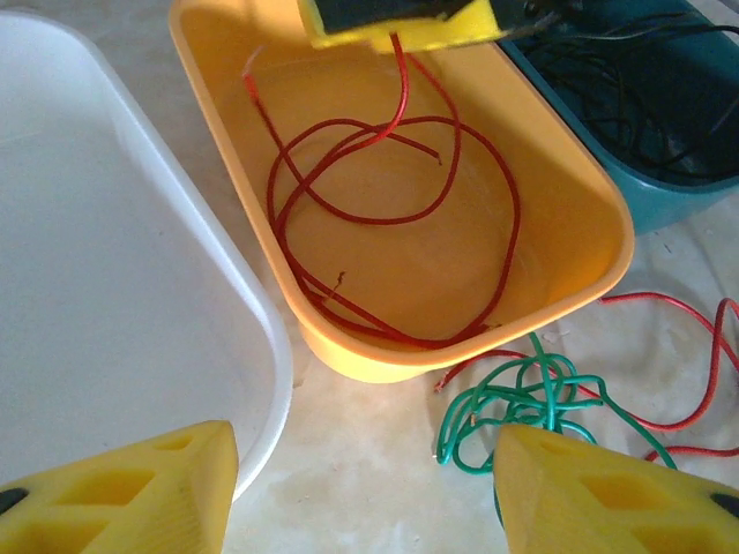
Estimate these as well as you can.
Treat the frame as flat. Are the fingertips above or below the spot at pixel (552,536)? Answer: Above
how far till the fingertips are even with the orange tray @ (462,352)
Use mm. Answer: 63 mm
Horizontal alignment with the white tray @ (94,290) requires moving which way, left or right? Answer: Left
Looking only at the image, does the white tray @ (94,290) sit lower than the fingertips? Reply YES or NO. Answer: NO
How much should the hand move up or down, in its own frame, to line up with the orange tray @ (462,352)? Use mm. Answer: 20 mm down
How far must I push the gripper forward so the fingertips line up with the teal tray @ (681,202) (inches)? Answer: 5.9 in
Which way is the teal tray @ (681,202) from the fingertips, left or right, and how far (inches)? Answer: 6.2 in right
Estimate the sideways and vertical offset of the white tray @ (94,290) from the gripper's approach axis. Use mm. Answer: 129 mm left, then 26 mm down
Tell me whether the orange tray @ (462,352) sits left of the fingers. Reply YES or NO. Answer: NO
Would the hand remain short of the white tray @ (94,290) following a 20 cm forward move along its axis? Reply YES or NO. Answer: NO
